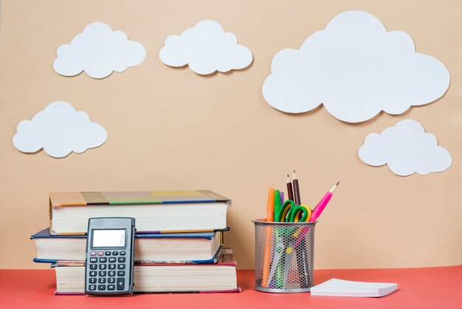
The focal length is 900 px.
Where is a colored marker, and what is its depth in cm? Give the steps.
Location: (268, 237)
Edges: (265, 287), (271, 188)
Span in pixels = √((271 − 265)² + (287 − 188)²) = 99 px
Real span ≈ 14.2 cm
Distance from the camera = focal length × real span ÷ span in pixels = 900 × 14.2 ÷ 99 = 129.1 cm
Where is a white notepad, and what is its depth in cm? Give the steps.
Location: (353, 288)
Edges: (311, 288), (397, 288)
Span in pixels = 397 − 311 = 86 px
Real span ≈ 12.0 cm
Distance from the camera = focal length × real span ÷ span in pixels = 900 × 12.0 ÷ 86 = 125.6 cm
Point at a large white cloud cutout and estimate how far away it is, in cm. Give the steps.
Location: (354, 72)
Edges: (266, 79), (446, 69)
Span in pixels = √((446 − 266)² + (79 − 69)²) = 180 px
Real span ≈ 30.1 cm
Distance from the camera = focal length × real span ÷ span in pixels = 900 × 30.1 ÷ 180 = 150.5 cm
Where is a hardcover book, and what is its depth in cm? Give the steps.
Location: (142, 247)
Edges: (36, 247), (219, 247)
Span in pixels = 219 − 36 = 183 px
Real span ≈ 25.7 cm
Distance from the camera = focal length × real span ÷ span in pixels = 900 × 25.7 ÷ 183 = 126.4 cm
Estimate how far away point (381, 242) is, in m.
1.49
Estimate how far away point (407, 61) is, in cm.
150.1
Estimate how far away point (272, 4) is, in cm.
150.5
